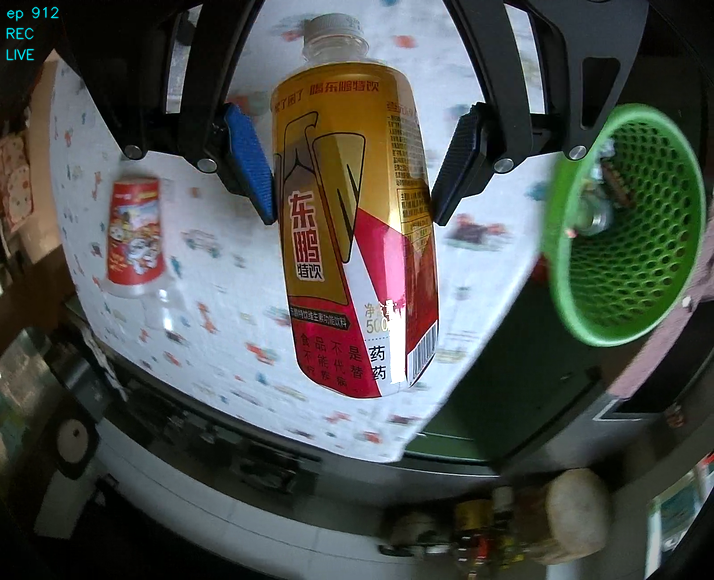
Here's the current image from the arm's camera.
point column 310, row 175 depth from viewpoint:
4 inches
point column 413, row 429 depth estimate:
15 inches
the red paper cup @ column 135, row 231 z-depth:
8 inches
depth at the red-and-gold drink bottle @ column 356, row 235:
4 inches
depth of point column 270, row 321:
12 inches
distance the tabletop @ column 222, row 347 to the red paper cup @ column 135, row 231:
8 inches
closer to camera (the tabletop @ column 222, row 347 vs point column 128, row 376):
the tabletop @ column 222, row 347
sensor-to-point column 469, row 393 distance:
28 inches
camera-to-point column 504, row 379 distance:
25 inches
